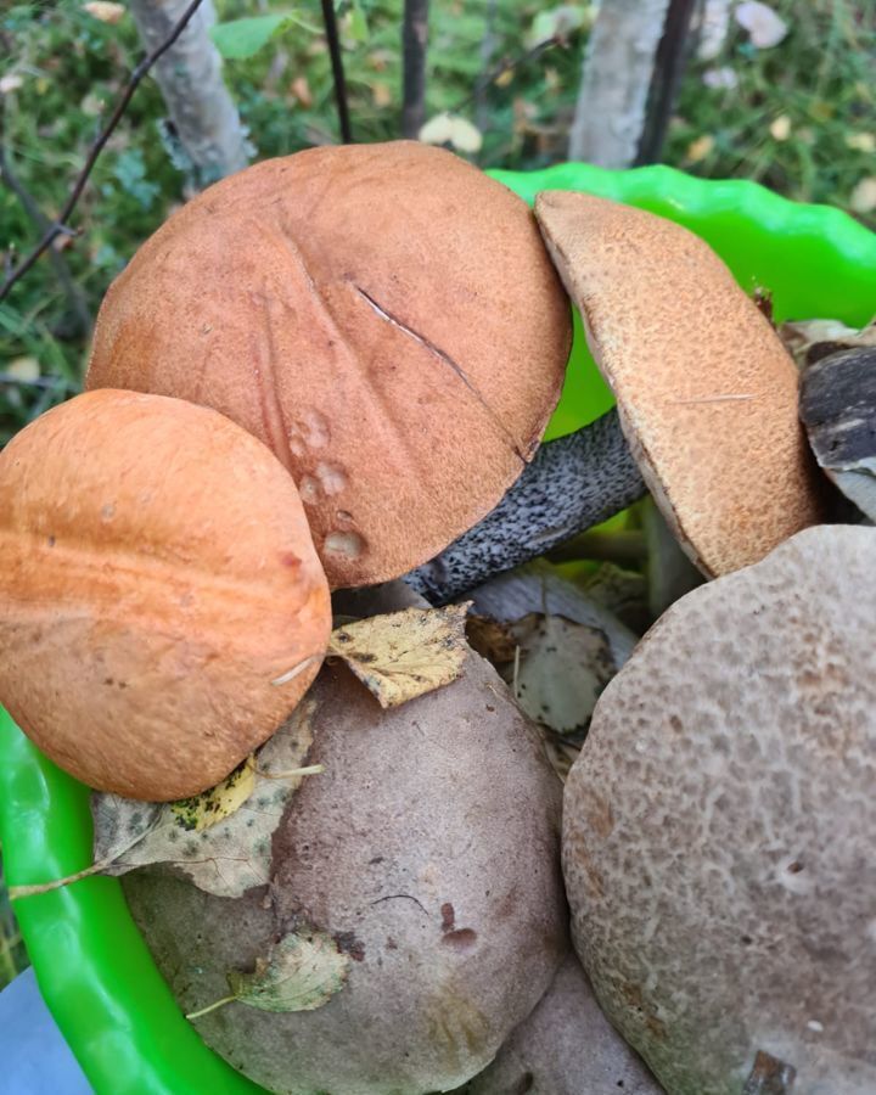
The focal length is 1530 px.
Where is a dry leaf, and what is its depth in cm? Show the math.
Pixel: (192, 830)
Opposite edges: (15, 896), (319, 769)
Apparent size = √((319 - 15)² + (896 - 769)²) = 329 px
Real size ≈ 8.3 cm
Distance = focal length · real size / apparent size = 1530 · 8.3 / 329 = 38.6 cm
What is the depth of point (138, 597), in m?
0.35
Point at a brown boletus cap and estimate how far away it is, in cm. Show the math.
Pixel: (354, 338)
Opposite edges: (153, 236), (540, 433)
Apparent size = √((540 - 153)² + (433 - 236)²) = 434 px
Real size ≈ 11.1 cm
Distance = focal length · real size / apparent size = 1530 · 11.1 / 434 = 39.1 cm
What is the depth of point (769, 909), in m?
0.36
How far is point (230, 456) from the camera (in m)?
0.36
